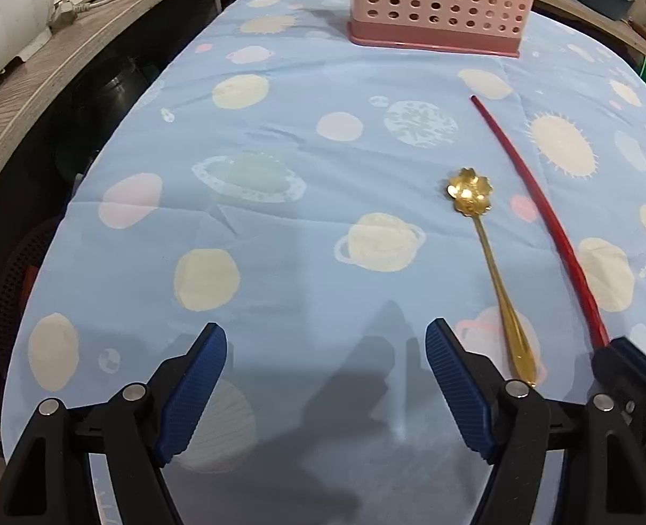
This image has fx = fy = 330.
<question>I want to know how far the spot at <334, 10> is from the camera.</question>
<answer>about 29.9 centimetres</answer>
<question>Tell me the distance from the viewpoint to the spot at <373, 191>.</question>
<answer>about 17.6 centimetres</answer>
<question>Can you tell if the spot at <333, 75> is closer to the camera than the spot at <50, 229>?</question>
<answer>yep</answer>
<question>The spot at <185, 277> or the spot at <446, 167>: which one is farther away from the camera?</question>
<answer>the spot at <446, 167></answer>
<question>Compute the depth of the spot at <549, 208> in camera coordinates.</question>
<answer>about 16.7 centimetres</answer>
